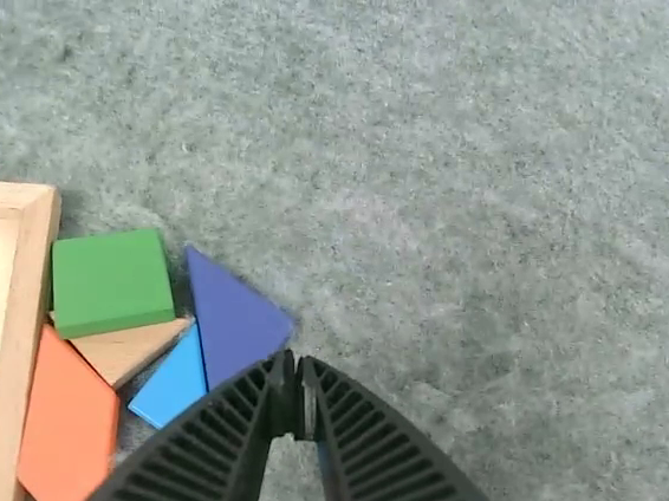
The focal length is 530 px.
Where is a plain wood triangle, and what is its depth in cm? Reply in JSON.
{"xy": [119, 353], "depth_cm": 17.3}
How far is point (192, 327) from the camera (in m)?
0.180
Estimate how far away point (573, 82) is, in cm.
26.8
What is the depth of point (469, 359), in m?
0.204
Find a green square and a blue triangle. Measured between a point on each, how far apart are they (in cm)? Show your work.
Green square: pixel (112, 286), depth ≈ 17.4 cm
Blue triangle: pixel (244, 327), depth ≈ 18.3 cm
Offset in the image plane ≈ 4.3 cm
Depth offset = 18.3 - 17.4 = 0.9 cm
Straight-line distance = sqrt(offset in the image plane^2 + depth offset^2) = sqrt(4.3^2 + 0.9^2) = 4.4 cm
